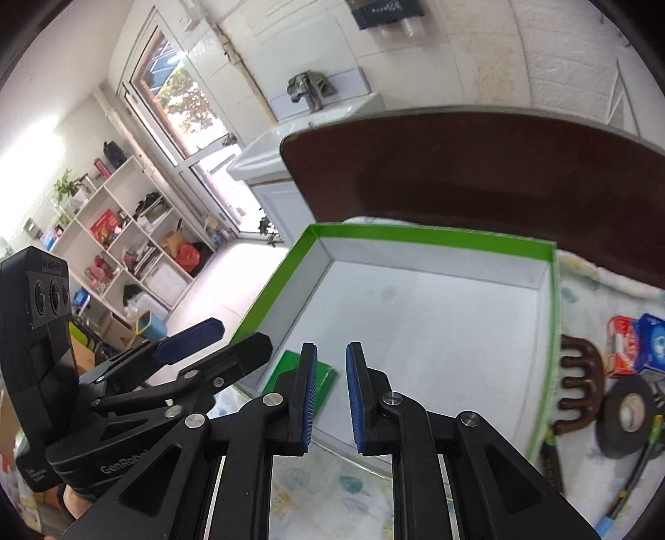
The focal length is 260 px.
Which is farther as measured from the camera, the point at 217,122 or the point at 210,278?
the point at 210,278

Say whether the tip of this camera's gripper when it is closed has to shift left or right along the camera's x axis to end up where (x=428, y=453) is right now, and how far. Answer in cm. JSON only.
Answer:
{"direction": "right", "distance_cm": 2.4}

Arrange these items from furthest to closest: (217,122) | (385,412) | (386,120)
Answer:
1. (217,122)
2. (386,120)
3. (385,412)

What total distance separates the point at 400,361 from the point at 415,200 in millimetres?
171

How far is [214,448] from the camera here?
6.1 cm

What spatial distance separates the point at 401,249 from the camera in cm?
26.7

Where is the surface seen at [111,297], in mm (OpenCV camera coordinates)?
(-1682, 100, 1434)

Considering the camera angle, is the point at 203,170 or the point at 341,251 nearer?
the point at 341,251

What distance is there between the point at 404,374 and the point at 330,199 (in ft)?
0.787

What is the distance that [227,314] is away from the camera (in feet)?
4.793

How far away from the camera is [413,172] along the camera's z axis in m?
0.232

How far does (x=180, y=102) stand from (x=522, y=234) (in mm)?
2003

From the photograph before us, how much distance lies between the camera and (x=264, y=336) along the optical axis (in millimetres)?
118

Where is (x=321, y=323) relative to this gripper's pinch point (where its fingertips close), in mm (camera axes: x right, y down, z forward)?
(-12, 9, 165)

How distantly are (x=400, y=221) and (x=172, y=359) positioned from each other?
27.7cm

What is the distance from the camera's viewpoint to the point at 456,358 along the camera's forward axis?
204mm

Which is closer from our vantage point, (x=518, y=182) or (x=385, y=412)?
(x=385, y=412)

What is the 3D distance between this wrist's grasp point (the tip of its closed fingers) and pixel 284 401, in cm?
5.3

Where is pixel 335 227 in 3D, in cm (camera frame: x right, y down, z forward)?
(0.5, -6.5, 29.2)

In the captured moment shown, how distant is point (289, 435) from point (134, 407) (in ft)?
0.215

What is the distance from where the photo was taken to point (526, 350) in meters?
0.174

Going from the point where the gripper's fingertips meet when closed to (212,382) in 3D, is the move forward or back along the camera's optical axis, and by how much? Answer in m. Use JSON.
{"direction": "back", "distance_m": 0.037}

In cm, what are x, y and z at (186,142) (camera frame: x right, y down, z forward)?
(-108.6, -106.8, 148.9)

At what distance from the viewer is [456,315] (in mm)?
230

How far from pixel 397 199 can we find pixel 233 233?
2.000 metres

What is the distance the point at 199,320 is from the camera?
1.564 meters

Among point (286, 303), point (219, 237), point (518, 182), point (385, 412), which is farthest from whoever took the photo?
point (219, 237)
